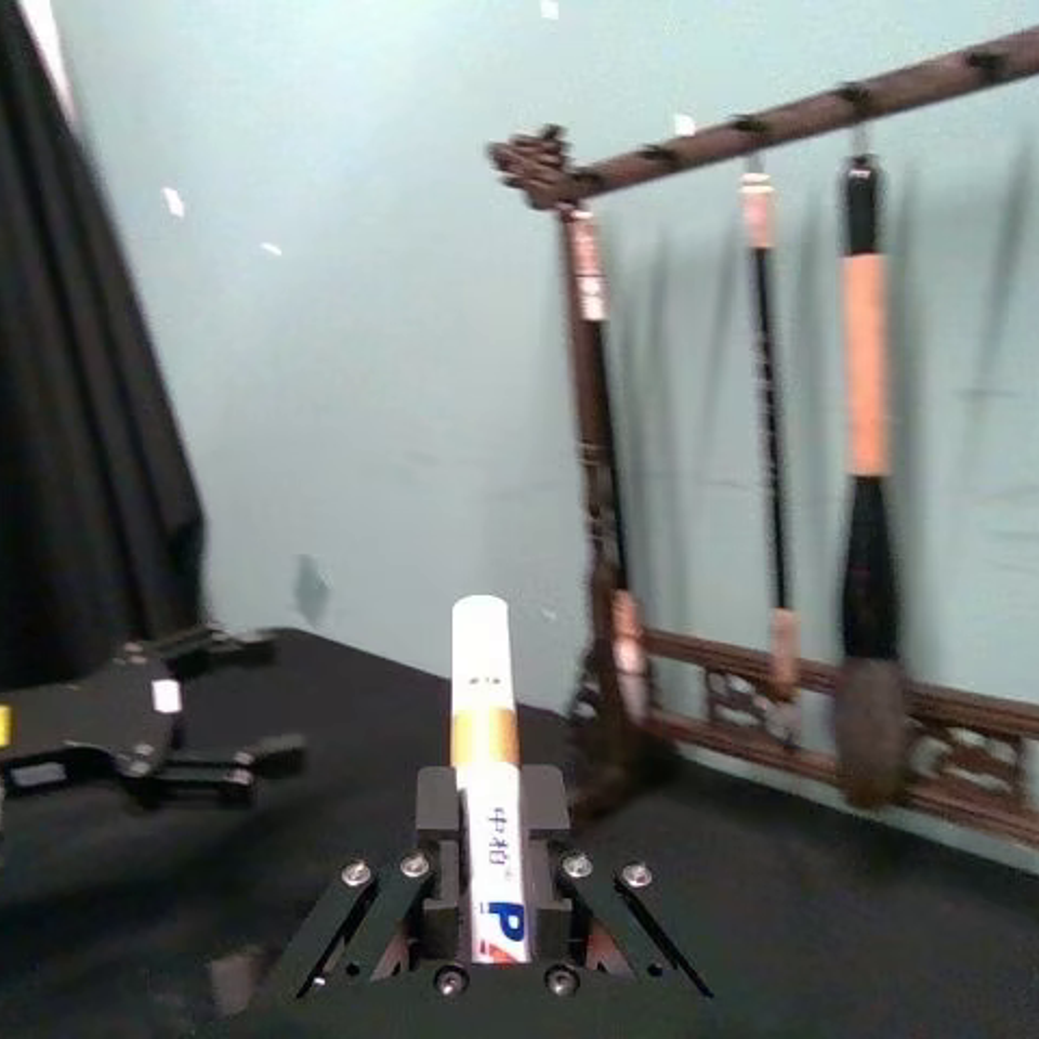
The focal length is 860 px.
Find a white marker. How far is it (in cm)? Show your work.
Location: (485, 758)
Edges: (458, 781), (519, 778)
Apparent span = √((519 - 458)² + (781 - 778)²) = 61 px
True span ≈ 1.1 cm
Depth = focal length · true span / apparent span = 860 · 1.1 / 61 = 15.5 cm
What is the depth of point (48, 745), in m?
0.36
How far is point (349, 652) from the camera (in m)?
0.80
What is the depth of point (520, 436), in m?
0.58
